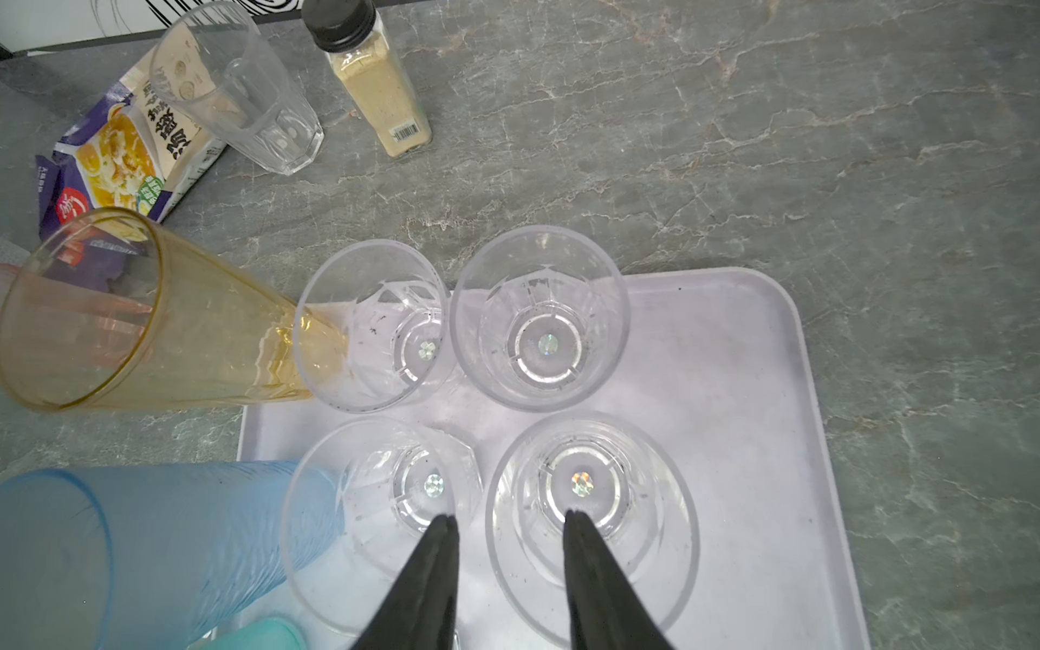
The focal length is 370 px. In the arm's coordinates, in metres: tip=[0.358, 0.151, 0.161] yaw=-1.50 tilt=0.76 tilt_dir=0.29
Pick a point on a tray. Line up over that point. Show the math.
Tray: at (709, 384)
Going straight down, the gripper lands at: (551, 470)
Offset right in the image ≈ 0.102 m
Offset up in the image ≈ 0.048 m
Image right, in the arm's axes = (cos(yaw), sin(yaw)) = (cos(-1.50), sin(-1.50)) = (0.071, -0.997)
Image up, in the arm's axes = (-sin(yaw), cos(yaw)) = (0.997, 0.071)
Move = offset right * image right + offset up * image up = 0.102 * (0.071, -0.997) + 0.048 * (0.997, 0.071) = (0.055, -0.098) m
Target = tip + move = (0.358, 0.151) + (0.055, -0.098) = (0.413, 0.053) m
Length of the move = sqrt(0.055^2 + (-0.098)^2) = 0.112 m
Lined up to begin with (within 0.02 m)? 0.112 >= 0.02, so no
